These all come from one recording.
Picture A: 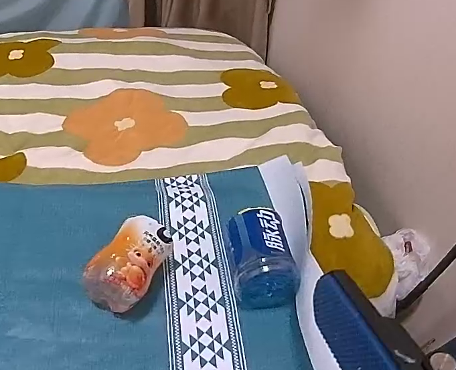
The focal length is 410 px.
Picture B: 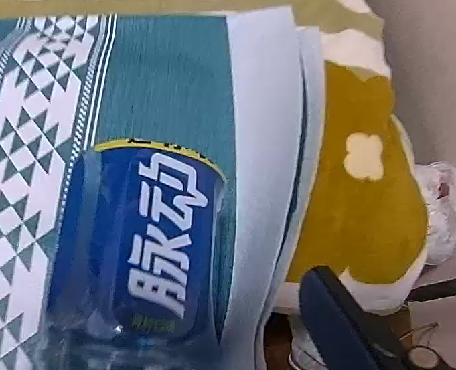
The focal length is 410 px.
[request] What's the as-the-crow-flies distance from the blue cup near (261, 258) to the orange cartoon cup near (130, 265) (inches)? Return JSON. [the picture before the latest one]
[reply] {"answer_in": 4.7}
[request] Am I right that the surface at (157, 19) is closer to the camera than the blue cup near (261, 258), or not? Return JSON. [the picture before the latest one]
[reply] {"answer": false}
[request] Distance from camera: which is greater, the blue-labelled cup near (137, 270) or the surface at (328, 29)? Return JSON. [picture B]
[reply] {"answer": "surface at (328, 29)"}
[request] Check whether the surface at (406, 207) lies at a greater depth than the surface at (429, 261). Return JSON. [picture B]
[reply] {"answer": false}
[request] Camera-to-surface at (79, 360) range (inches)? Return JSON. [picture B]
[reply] {"answer_in": 4.3}
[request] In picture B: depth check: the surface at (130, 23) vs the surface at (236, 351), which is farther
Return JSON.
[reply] {"answer": "surface at (130, 23)"}
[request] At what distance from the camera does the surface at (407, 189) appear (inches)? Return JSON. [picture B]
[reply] {"answer_in": 15.8}
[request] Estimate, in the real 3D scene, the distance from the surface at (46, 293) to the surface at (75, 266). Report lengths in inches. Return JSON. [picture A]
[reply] {"answer_in": 1.7}
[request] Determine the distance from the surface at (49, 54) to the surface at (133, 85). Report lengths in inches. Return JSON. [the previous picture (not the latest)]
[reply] {"answer_in": 11.8}
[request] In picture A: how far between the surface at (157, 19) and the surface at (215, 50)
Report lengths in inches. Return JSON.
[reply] {"answer_in": 14.2}
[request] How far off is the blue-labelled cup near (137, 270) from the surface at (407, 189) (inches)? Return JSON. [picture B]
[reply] {"answer_in": 13.9}
